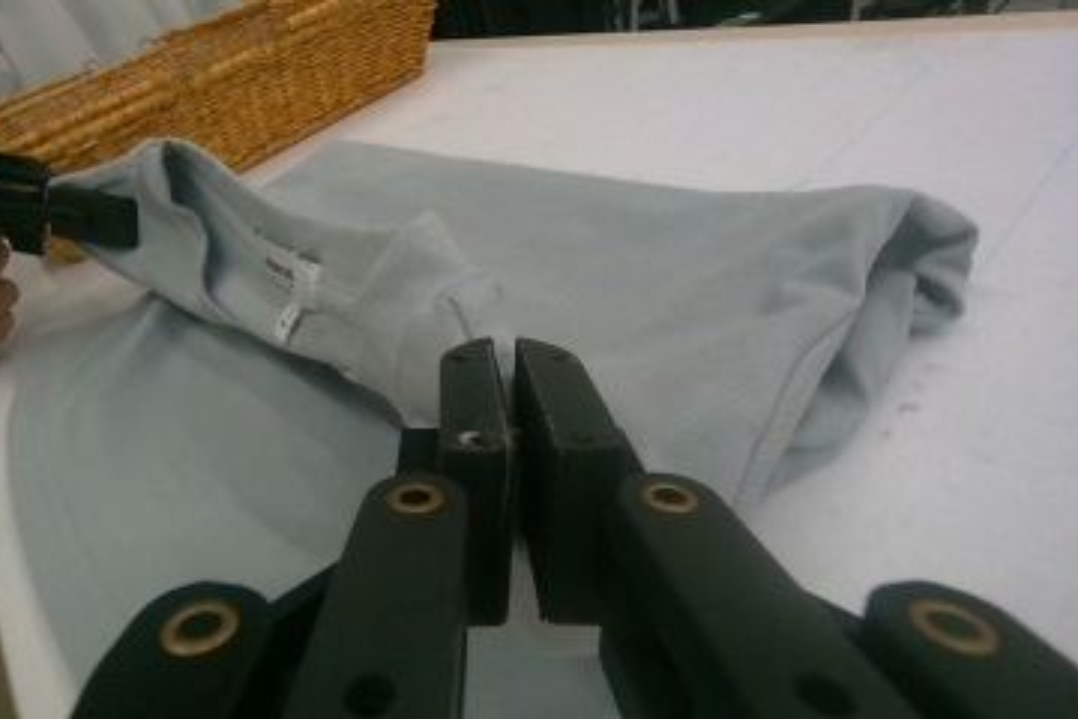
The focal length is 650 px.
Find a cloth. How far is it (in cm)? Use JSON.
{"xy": [738, 304], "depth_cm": 16.7}
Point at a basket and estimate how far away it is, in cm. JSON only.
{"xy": [250, 79], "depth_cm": 47.3}
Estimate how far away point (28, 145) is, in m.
0.40
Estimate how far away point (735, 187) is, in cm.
28.6
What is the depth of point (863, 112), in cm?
30.6
